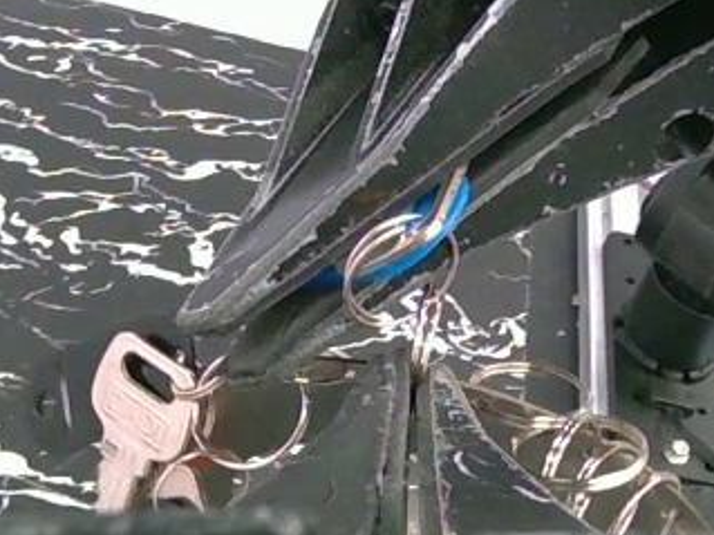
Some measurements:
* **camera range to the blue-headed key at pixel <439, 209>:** 12.8 cm
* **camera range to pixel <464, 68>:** 12.5 cm
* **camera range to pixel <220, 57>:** 70.6 cm
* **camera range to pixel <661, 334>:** 50.5 cm
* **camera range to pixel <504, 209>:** 13.3 cm
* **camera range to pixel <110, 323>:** 50.3 cm
